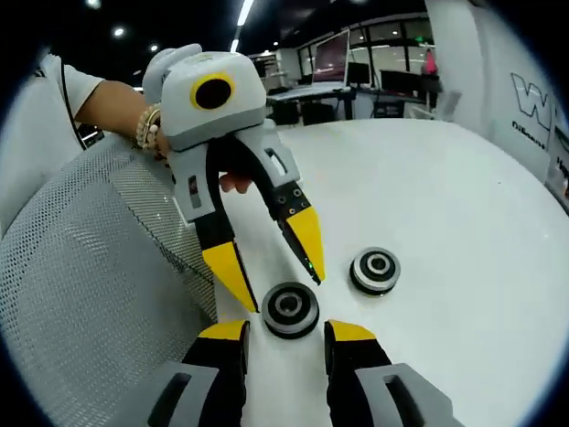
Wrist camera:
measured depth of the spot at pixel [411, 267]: 15.3 cm
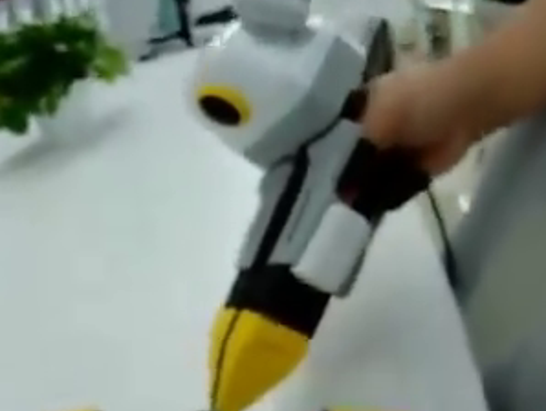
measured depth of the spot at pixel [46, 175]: 61.0 cm
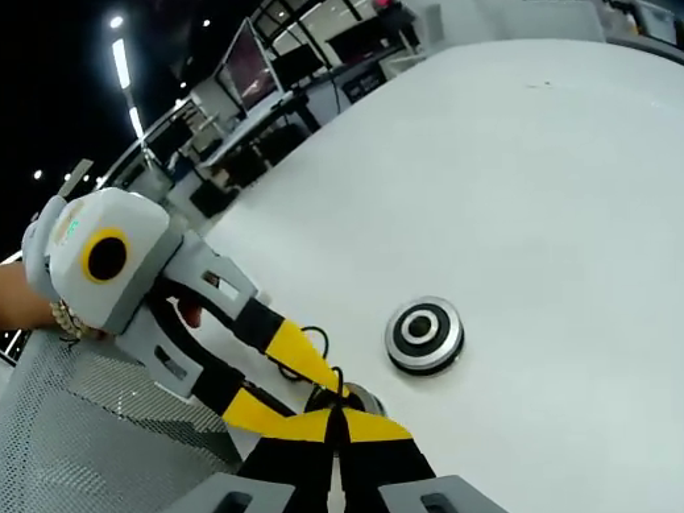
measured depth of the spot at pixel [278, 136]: 253.5 cm
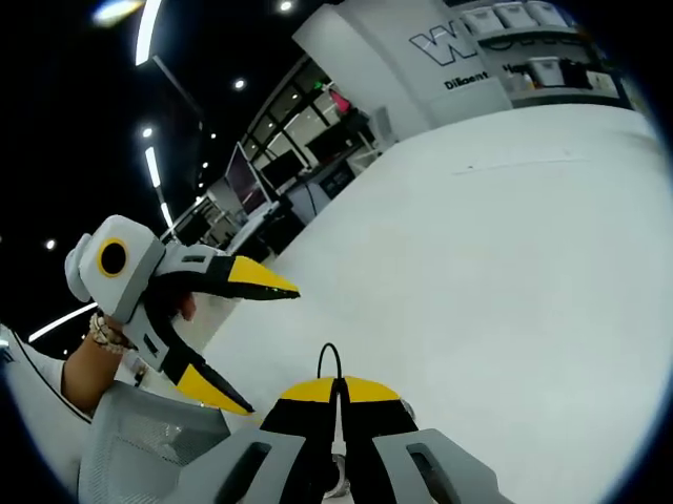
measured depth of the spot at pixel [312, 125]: 322.0 cm
